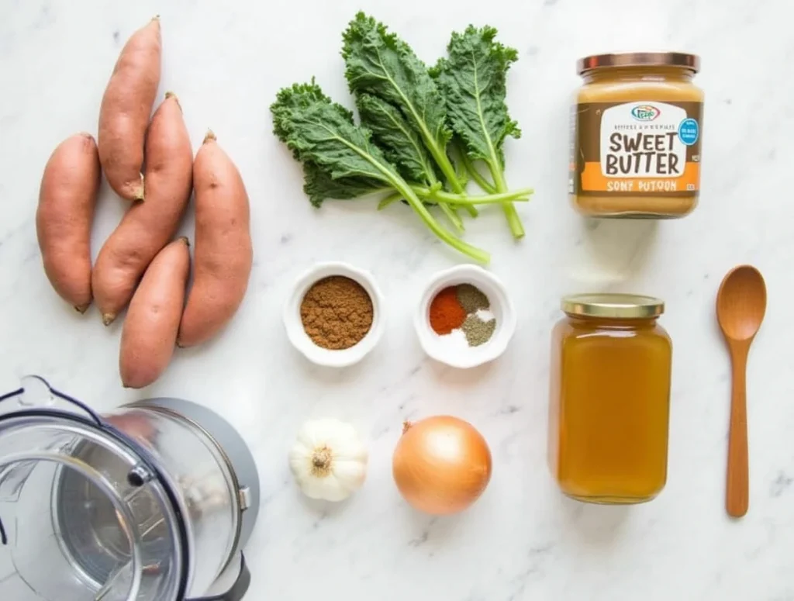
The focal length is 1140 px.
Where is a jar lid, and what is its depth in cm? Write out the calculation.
Pixel: (638, 60)
Opposite edges: (576, 63), (699, 59)
Apparent span = sqrt((699 - 576)^2 + (63 - 59)^2) = 123 px
Physical span: about 8.8 cm
Depth = focal length * physical span / apparent span = 1140 * 8.8 / 123 = 81.6 cm
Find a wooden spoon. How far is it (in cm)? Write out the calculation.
Pixel: (738, 339)
Opposite edges: (736, 515), (743, 265)
Apparent span = sqrt((743 - 736)^2 + (515 - 265)^2) = 250 px
Physical span: about 19.7 cm
Depth = focal length * physical span / apparent span = 1140 * 19.7 / 250 = 89.8 cm
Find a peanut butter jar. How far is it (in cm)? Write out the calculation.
Pixel: (636, 136)
Opposite edges: (630, 218), (643, 53)
Apparent span = sqrt((643 - 630)^2 + (218 - 53)^2) = 166 px
Physical span: about 11.9 cm
Depth = focal length * physical span / apparent span = 1140 * 11.9 / 166 = 81.7 cm
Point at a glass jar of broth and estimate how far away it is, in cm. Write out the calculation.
Pixel: (610, 398)
Opposite edges: (609, 503), (610, 294)
Apparent span = sqrt((610 - 609)^2 + (503 - 294)^2) = 209 px
Physical span: about 15.6 cm
Depth = focal length * physical span / apparent span = 1140 * 15.6 / 209 = 85.1 cm
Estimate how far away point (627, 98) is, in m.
0.82
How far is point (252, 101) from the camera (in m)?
0.91
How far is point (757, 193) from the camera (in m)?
0.90
